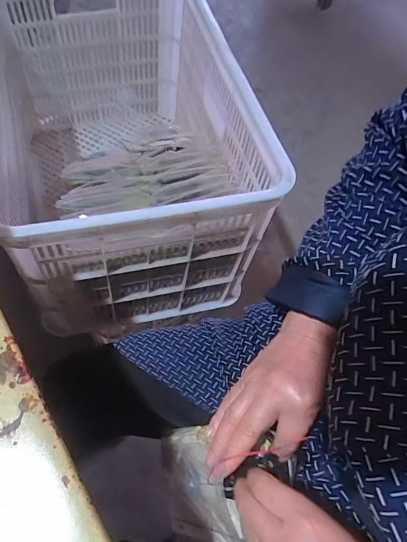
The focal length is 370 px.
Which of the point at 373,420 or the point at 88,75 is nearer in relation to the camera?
the point at 373,420

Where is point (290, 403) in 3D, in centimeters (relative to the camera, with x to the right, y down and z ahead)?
(6.8, 10.9, 29.7)

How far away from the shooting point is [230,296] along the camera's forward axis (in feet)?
2.568

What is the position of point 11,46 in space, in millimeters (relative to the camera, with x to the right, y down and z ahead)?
(-404, -453, 810)

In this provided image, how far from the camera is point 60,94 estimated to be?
0.932 meters

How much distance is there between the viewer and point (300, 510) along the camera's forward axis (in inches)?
9.46

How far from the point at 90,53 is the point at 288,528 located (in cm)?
97.2

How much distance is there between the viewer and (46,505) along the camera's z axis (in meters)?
0.216

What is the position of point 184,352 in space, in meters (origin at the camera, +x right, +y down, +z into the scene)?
(-0.026, 0.108, 0.470)

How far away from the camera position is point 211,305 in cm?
77.7

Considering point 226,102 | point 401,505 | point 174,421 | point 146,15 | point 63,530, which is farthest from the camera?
point 146,15

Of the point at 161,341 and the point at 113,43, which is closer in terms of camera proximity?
the point at 161,341

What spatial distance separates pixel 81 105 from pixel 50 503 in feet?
3.145

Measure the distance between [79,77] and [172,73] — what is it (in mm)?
218

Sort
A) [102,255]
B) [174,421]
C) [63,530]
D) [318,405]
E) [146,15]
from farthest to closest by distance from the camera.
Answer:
[146,15], [102,255], [174,421], [318,405], [63,530]

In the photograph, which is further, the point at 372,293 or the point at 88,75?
the point at 88,75

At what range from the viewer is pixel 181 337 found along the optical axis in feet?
1.607

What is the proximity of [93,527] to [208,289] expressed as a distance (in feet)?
1.675

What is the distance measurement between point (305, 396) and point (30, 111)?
92.3 cm

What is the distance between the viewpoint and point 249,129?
2.057 feet

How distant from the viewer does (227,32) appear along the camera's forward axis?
2.046m

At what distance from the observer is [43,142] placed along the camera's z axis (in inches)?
37.94

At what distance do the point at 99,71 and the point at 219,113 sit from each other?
0.377m
